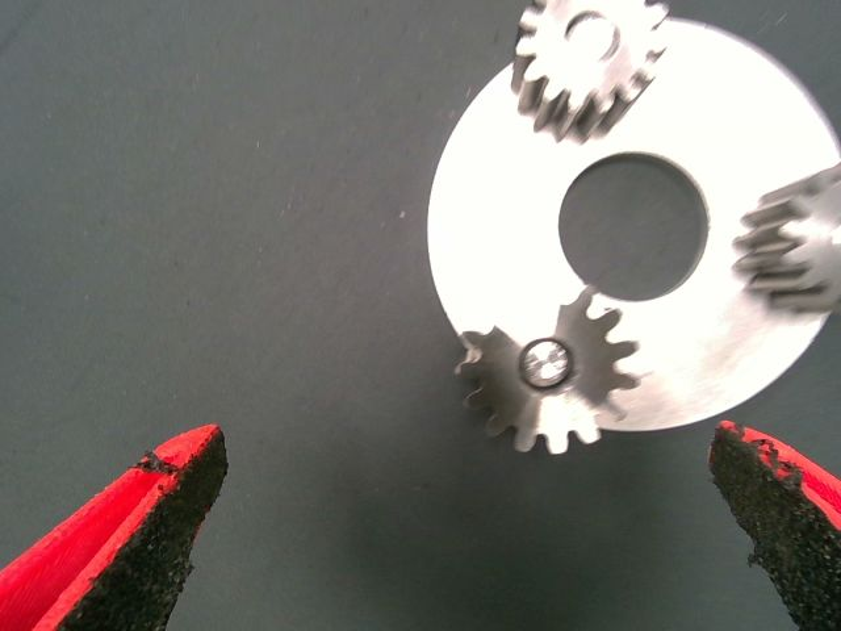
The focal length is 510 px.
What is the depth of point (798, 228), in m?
0.143
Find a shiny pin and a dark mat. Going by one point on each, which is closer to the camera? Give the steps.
Shiny pin: at (544, 363), depth ~ 15.1 cm
Dark mat: at (225, 225), depth ~ 19.4 cm
Compare the depths: 15.1 < 19.4
Answer: shiny pin
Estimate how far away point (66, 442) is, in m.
0.205
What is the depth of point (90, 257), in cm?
20.1
